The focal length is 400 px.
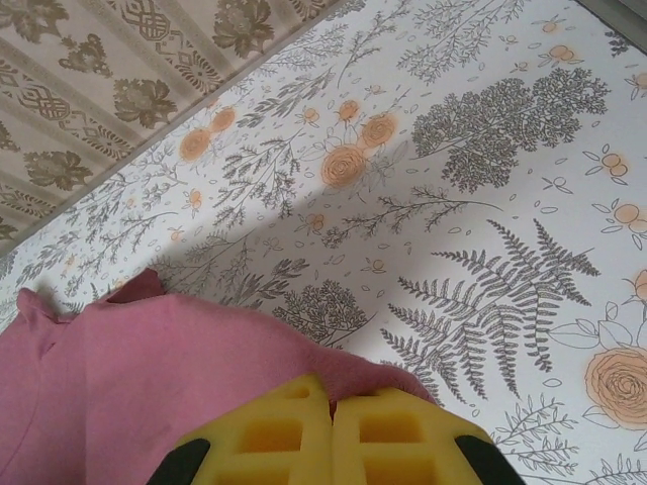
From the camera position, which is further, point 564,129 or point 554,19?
point 554,19

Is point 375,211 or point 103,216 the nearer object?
point 375,211

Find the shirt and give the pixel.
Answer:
(131, 383)

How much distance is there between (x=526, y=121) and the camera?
0.278 m

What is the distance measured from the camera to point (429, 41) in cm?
33.6

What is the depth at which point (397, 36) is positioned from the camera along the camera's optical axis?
352 millimetres

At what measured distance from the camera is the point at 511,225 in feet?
0.850

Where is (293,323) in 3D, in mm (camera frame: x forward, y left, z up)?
(300, 25, -62)

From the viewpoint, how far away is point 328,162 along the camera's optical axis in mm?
337

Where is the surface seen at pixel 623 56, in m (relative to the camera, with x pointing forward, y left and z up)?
(0.265, -0.202, 0.127)

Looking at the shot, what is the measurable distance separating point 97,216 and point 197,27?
234 millimetres

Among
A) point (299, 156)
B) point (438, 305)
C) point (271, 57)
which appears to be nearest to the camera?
point (438, 305)

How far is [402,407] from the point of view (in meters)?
0.072

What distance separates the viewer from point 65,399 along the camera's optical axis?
0.364 meters

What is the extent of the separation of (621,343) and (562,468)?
0.246 ft

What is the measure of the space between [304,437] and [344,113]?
1.047 ft

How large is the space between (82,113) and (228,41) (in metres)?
0.179

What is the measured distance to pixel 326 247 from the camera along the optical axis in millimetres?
311
